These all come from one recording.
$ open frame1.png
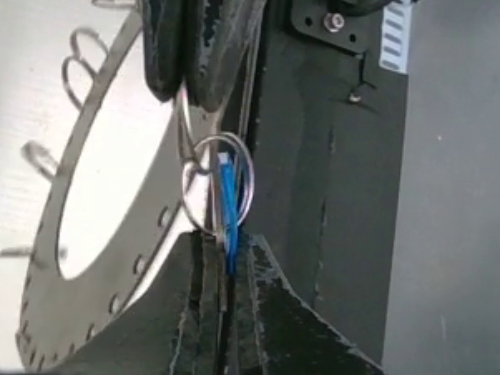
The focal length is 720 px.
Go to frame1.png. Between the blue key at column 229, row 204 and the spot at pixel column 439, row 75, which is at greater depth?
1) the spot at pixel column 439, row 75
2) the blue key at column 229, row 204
1
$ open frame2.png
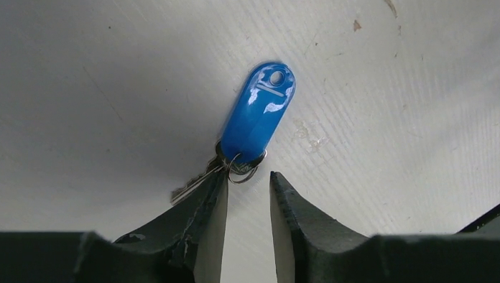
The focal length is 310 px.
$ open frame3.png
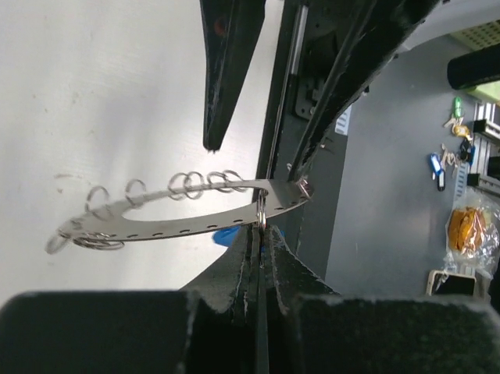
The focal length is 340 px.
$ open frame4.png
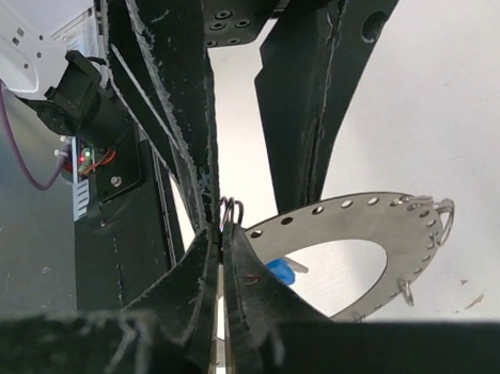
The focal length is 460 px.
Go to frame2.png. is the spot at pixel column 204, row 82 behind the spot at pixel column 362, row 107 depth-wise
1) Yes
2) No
2
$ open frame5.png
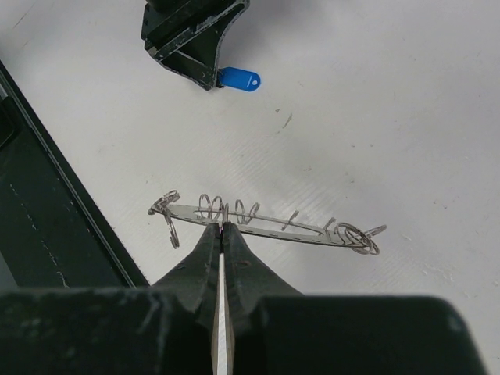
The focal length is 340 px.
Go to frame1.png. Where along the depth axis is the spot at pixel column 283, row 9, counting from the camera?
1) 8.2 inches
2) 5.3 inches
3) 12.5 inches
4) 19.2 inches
4
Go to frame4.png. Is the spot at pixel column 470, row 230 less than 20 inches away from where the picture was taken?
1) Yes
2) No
1
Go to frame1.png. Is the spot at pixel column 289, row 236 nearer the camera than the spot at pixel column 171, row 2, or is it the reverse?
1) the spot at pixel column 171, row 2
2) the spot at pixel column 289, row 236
1
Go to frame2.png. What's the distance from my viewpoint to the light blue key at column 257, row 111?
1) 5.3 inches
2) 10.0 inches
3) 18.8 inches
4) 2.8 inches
1
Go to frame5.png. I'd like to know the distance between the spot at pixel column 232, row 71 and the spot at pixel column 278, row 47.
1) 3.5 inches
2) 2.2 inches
2
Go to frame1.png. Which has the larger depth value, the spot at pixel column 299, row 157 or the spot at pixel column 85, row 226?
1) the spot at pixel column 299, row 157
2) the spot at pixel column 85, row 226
1
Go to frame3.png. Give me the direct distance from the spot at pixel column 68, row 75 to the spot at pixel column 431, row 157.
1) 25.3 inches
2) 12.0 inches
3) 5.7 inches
1
